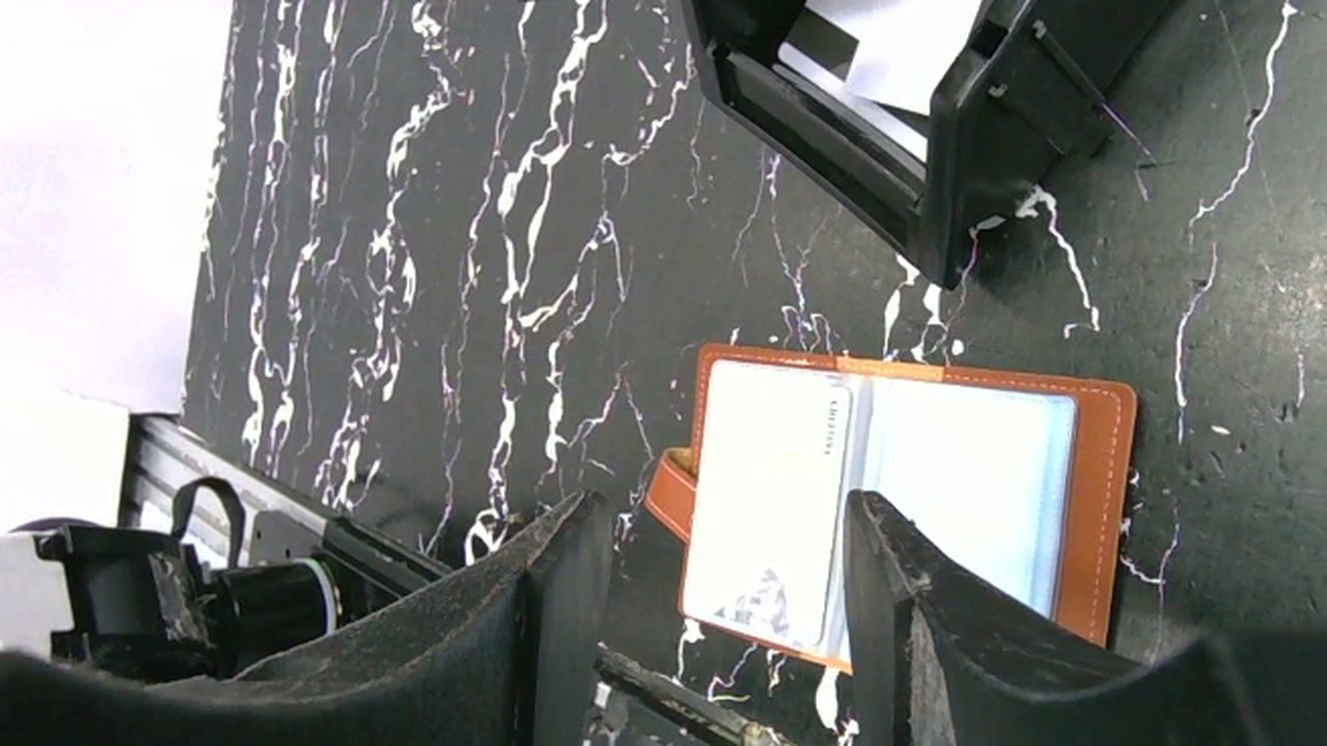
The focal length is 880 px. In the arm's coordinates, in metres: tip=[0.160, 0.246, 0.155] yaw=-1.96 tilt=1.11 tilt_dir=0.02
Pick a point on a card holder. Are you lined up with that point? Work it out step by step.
Card holder: pixel (1026, 426)
Where the gripper would land if lowered straight down: (1015, 500)
Gap right in the picture ~ 0.005 m
Gap up in the picture ~ 0.020 m
Picture right, in the arm's axes = (cos(yaw), sin(yaw)) = (cos(-1.96), sin(-1.96)) = (-0.379, -0.925)
Picture up, in the arm's axes = (-sin(yaw), cos(yaw)) = (0.925, -0.379)
Move = gap right * picture right + gap up * picture up = 0.005 * (-0.379, -0.925) + 0.020 * (0.925, -0.379) = (0.017, -0.012) m
Target = tip + move = (0.160, 0.246) + (0.017, -0.012) = (0.177, 0.234) m
Length of the move = sqrt(0.017**2 + (-0.012)**2) = 0.021 m
Lined up (within 0.02 m)? 0.021 >= 0.02, so no
